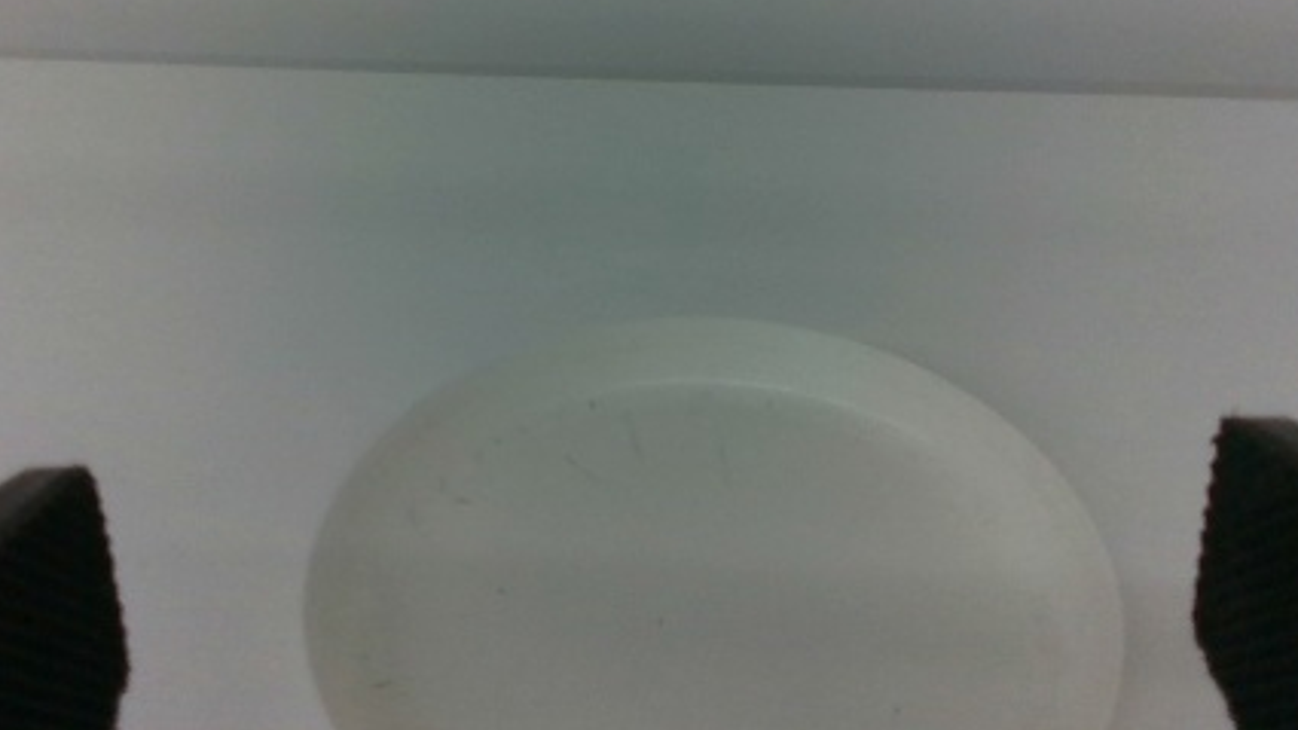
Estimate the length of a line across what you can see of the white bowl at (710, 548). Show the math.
Actual size: about 19.4 cm
Opposite edges: (319, 539), (1101, 539)
Apparent size = 1101 - 319 = 782 px
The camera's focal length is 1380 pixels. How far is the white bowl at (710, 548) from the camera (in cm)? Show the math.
Depth = focal length * actual size / apparent size = 1380 * 19.4 / 782 = 34.2 cm
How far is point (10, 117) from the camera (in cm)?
53.2
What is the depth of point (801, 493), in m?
0.366
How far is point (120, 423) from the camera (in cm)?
38.7
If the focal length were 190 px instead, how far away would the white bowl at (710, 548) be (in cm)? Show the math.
Depth = focal length * actual size / apparent size = 190 * 19.4 / 782 = 4.7 cm
